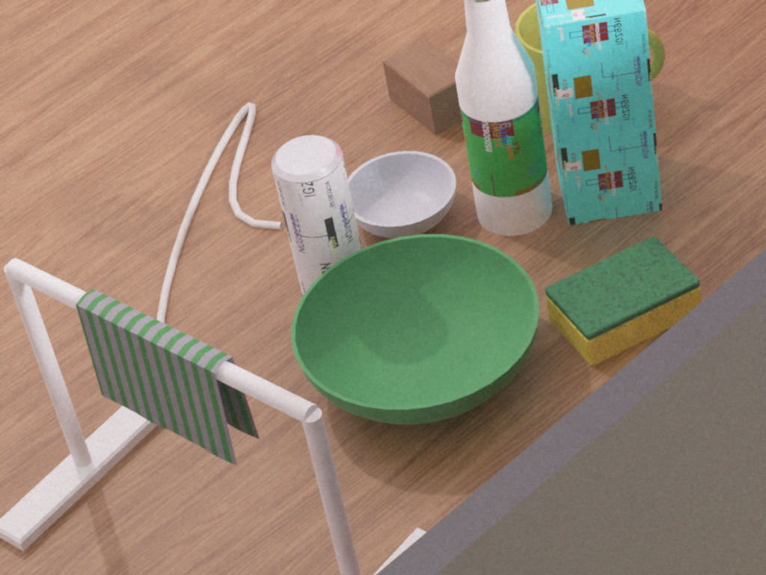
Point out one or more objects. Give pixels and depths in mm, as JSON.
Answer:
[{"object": "bowl", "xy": [402, 193], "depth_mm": 1756}]

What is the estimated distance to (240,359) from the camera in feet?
5.415

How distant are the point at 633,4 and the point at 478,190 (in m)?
0.204

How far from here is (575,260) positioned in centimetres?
167.5

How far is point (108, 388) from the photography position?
4.740 ft

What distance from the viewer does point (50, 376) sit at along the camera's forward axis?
151.1 cm

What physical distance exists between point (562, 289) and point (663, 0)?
0.404 meters

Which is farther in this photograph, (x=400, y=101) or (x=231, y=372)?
(x=400, y=101)

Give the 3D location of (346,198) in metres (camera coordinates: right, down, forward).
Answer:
(-0.027, -0.067, 1.619)

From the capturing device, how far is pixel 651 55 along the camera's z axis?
6.058 feet

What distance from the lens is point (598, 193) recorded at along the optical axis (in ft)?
5.524

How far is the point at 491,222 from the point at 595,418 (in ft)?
2.386

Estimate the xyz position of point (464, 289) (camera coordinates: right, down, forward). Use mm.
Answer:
(62, 1, 1641)

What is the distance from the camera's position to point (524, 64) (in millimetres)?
1616

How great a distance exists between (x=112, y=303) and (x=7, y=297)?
1.206 ft

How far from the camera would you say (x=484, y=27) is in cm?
158.7

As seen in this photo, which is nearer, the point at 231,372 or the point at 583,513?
the point at 583,513

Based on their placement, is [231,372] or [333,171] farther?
[333,171]
